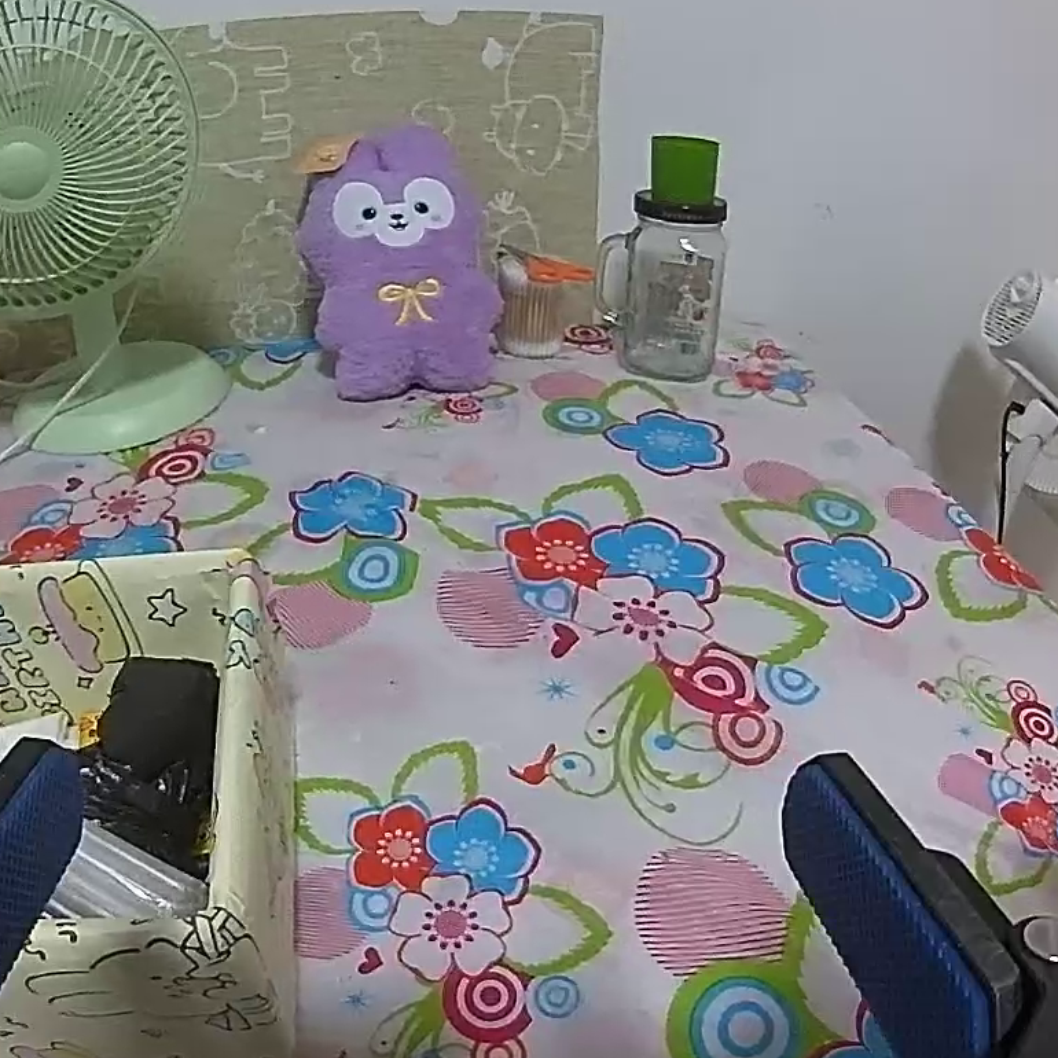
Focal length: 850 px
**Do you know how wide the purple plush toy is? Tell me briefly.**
Looks like 11.9 centimeters.

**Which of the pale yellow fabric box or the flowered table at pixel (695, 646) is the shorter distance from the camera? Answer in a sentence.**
The pale yellow fabric box sits closer.

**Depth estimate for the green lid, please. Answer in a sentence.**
The green lid sits about 56.6 centimeters away.

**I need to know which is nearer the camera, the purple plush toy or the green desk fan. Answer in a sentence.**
The green desk fan is nearer.

